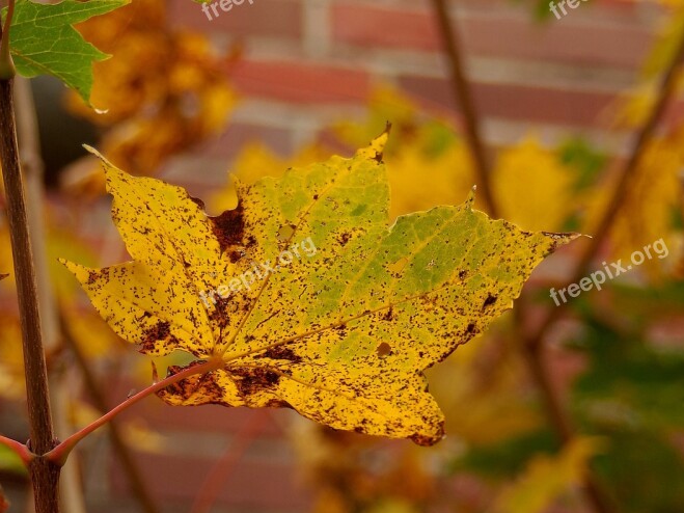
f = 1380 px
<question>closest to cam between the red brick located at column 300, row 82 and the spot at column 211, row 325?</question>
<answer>The spot at column 211, row 325</answer>
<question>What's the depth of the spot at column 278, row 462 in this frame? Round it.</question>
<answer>~208 centimeters</answer>
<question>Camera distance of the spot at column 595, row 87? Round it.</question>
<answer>~219 centimeters</answer>
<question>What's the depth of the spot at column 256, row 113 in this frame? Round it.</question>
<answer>~209 centimeters</answer>
